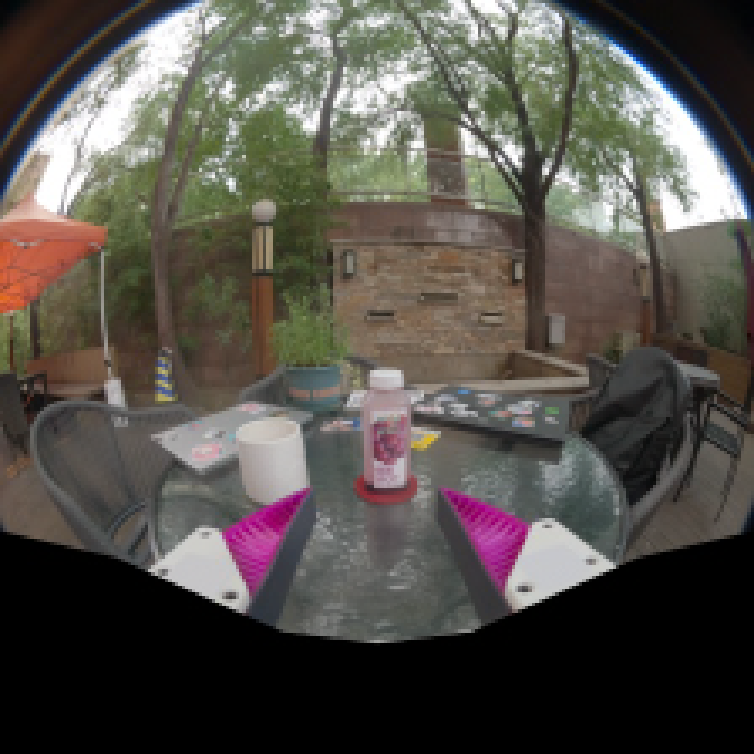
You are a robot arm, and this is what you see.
If the arm must approach the white cup from the side without crossing over the bottle at (x=385, y=408) in the image, should it come from the left or right?
Left.
If the white cup were moved halfway toward the bottle at (x=385, y=408), would it then be right of the bottle at (x=385, y=408) in the camera's view?
No.
Does the potted plant fall short of being as far from the camera as the bottle at (x=385, y=408)?
No.
